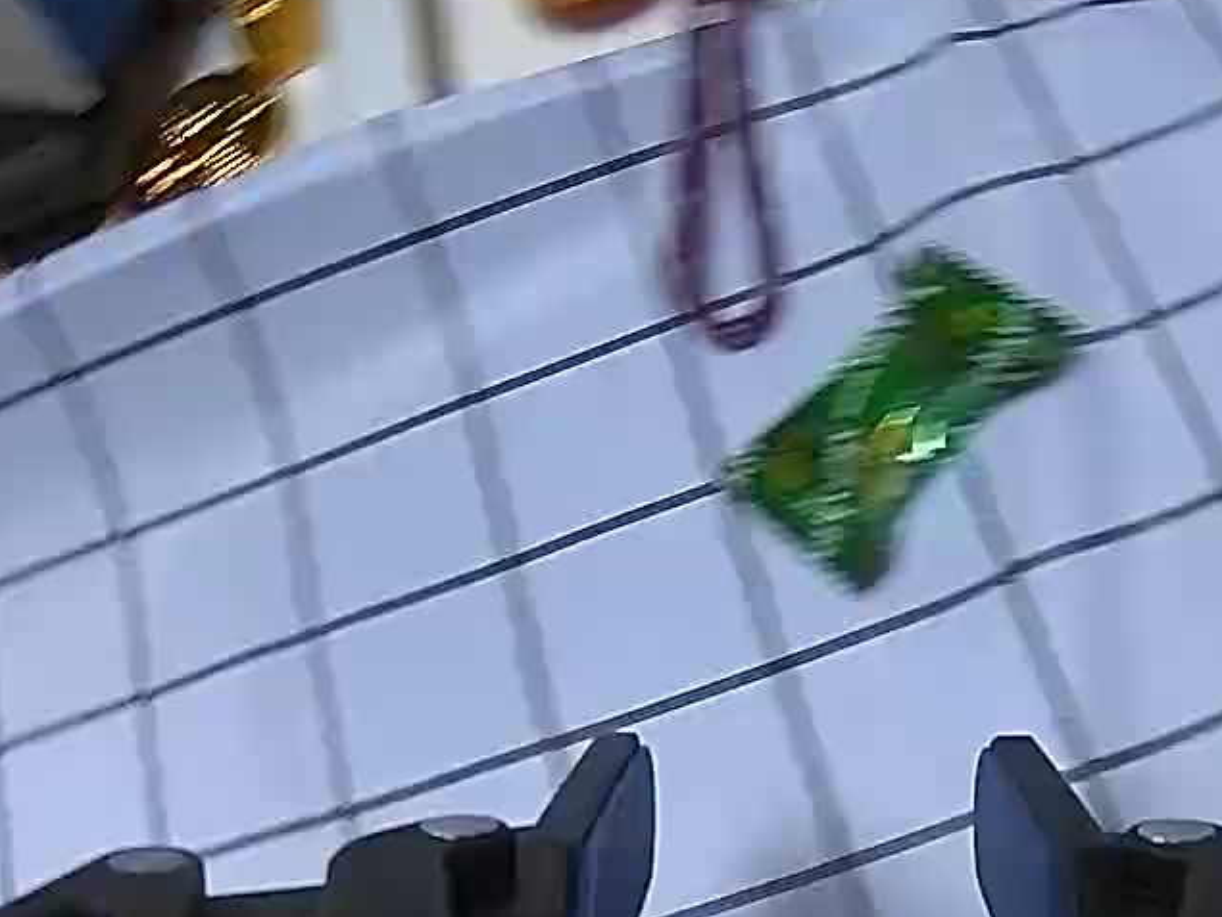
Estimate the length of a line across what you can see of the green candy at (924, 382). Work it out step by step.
Actual size: about 5.5 cm
Opposite edges: (792, 535), (1008, 287)
Size in pixels = sqrt((1008 - 792)^2 + (535 - 287)^2) = 329 px
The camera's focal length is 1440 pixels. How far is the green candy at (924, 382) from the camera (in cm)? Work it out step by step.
Distance from the camera = focal length * actual size / size in pixels = 1440 * 5.5 / 329 = 24.1 cm
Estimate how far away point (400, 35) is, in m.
0.290
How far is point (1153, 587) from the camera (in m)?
0.227
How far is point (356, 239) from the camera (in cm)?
26.8
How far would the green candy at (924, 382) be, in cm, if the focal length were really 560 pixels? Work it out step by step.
Distance from the camera = focal length * actual size / size in pixels = 560 * 5.5 / 329 = 9.4 cm
